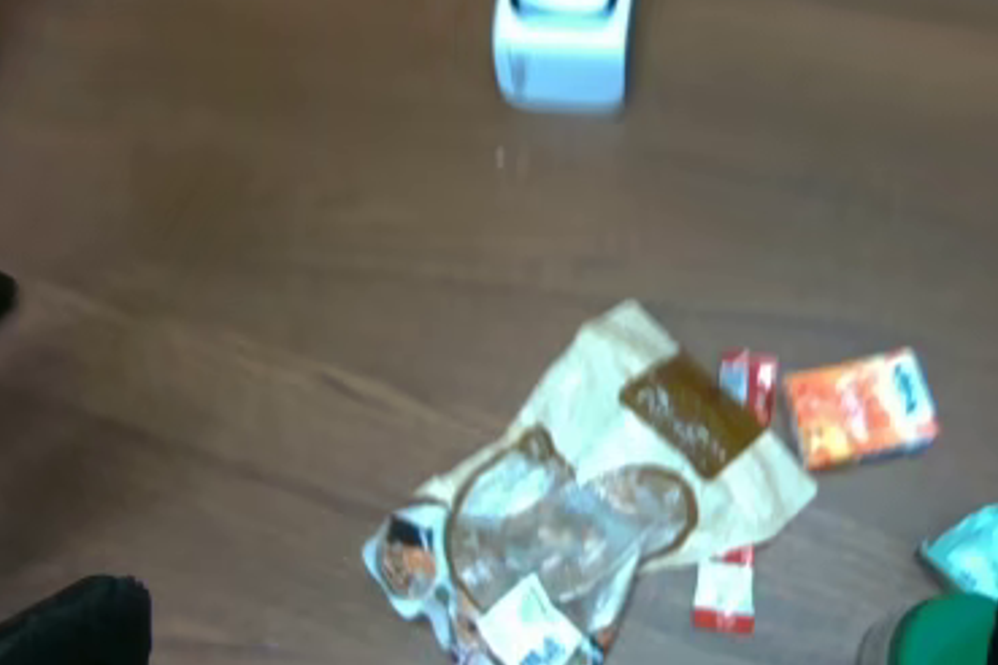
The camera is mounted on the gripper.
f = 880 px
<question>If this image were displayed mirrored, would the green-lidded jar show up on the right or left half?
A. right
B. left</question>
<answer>B</answer>
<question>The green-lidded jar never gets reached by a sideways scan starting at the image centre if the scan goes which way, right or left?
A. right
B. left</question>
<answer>B</answer>
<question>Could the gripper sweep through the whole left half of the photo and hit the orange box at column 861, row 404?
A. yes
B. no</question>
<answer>B</answer>
